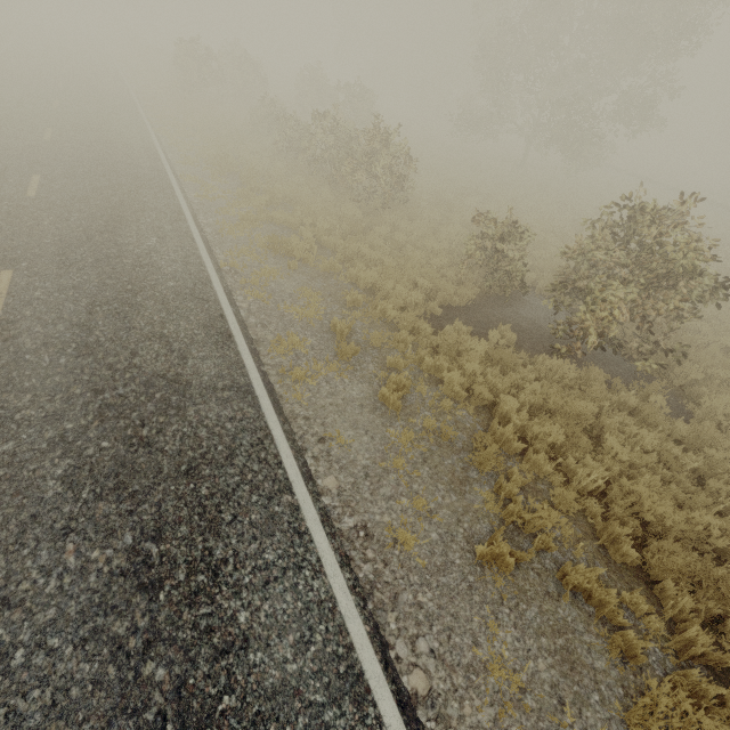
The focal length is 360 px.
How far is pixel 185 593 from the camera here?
12.0ft

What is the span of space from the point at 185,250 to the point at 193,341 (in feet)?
12.4

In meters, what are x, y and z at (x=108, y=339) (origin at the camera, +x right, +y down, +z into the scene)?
(-4.30, -0.43, 6.13)

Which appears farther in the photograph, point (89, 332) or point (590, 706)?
point (89, 332)

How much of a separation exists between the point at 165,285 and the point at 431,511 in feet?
22.5

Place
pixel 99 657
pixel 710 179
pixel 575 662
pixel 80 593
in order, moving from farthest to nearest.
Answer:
pixel 710 179, pixel 575 662, pixel 80 593, pixel 99 657

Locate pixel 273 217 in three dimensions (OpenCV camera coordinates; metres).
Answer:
(-3.02, -4.86, 12.01)

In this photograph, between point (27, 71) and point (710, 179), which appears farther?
point (710, 179)

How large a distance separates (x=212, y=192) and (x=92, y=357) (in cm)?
929

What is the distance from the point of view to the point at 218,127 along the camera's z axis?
65.3 ft

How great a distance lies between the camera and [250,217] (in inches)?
451

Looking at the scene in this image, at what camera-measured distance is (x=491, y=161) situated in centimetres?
2850

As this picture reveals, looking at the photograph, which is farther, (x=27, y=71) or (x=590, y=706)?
(x=27, y=71)

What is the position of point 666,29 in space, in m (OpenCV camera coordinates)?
(16.76, -18.67, 20.28)

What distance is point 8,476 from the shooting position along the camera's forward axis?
4156 millimetres

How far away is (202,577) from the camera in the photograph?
3.80 meters

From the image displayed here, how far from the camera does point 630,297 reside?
303 inches

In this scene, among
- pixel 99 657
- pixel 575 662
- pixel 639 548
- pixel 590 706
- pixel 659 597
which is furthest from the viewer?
pixel 639 548

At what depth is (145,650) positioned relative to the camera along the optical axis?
327 centimetres

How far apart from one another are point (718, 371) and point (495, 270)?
238 inches

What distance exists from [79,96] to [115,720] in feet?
89.1

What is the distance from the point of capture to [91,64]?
28.7m

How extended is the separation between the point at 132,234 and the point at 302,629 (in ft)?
31.3
